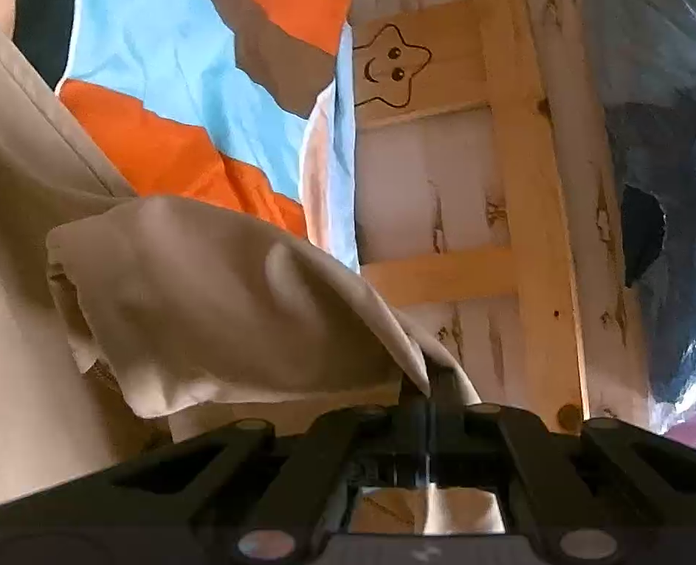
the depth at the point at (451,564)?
6 centimeters.
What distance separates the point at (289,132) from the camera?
44 centimeters.
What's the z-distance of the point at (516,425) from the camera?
10 centimeters.
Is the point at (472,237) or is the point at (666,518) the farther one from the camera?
The point at (472,237).
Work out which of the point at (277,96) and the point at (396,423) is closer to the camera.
The point at (396,423).
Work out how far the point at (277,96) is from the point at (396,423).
37 centimeters.
